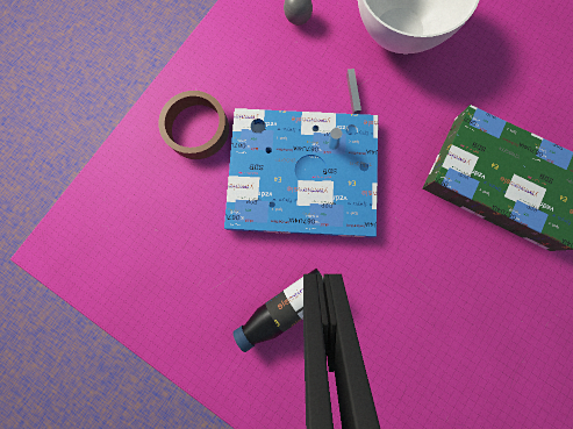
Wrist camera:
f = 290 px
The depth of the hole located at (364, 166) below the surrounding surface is 0.2 inches.
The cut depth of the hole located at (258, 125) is 0.6 inches.
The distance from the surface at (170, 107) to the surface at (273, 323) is 12.8 inches.
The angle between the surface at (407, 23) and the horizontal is 0 degrees.
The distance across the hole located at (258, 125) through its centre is 0.8 inches.
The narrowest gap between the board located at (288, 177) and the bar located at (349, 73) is 0.3 inches.
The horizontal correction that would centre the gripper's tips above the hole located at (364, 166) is 6.5 inches.
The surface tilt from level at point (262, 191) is 0 degrees.
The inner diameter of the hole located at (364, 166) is 0.5 inches.
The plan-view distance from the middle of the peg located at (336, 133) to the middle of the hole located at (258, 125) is 4.3 inches.
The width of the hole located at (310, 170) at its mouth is 1.7 inches.
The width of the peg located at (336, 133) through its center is 0.6 inches.
